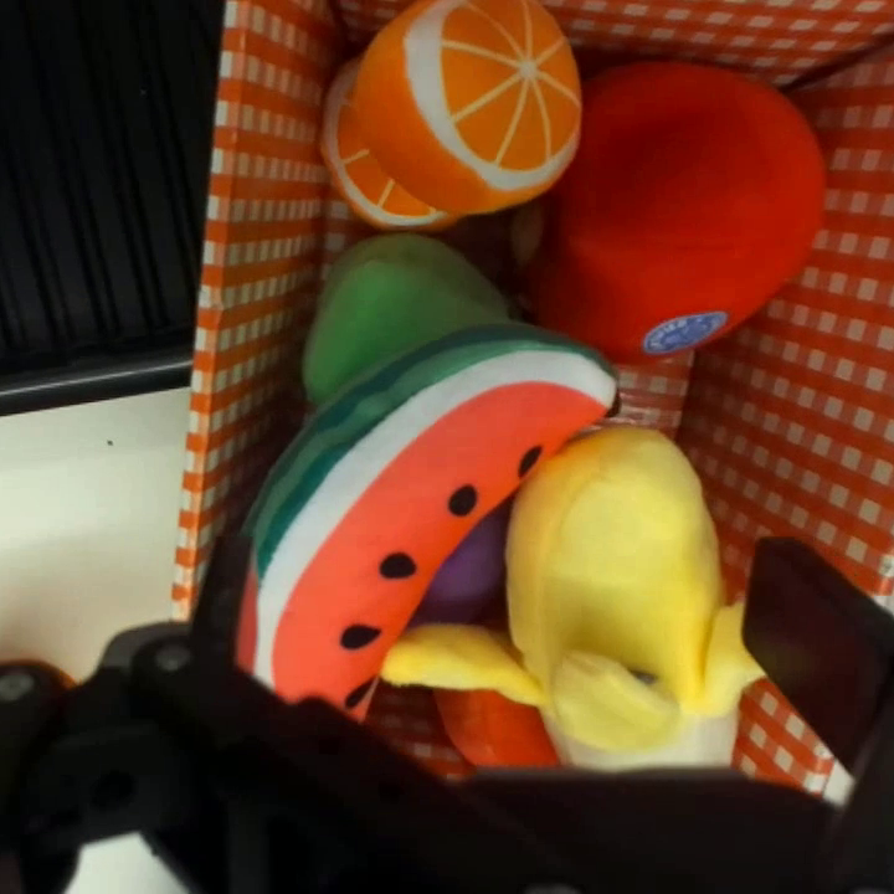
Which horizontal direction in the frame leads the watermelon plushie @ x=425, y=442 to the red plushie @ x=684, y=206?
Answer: right
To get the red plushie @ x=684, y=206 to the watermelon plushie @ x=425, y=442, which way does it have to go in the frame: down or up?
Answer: down
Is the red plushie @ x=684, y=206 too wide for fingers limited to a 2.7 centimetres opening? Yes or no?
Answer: yes
